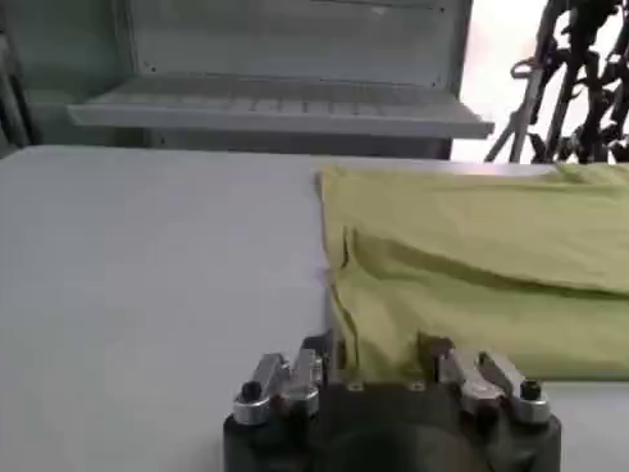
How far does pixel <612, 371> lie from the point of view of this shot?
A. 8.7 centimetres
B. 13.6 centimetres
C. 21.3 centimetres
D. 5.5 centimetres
C.
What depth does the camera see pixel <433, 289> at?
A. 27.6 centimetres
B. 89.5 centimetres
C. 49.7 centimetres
A.
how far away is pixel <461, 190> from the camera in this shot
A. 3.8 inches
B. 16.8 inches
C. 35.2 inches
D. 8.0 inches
B.
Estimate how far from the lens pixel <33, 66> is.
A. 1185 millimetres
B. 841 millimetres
B.
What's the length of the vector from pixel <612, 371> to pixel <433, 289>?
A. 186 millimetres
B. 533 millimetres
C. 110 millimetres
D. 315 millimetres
C.
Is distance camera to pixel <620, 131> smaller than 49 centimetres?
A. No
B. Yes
A.
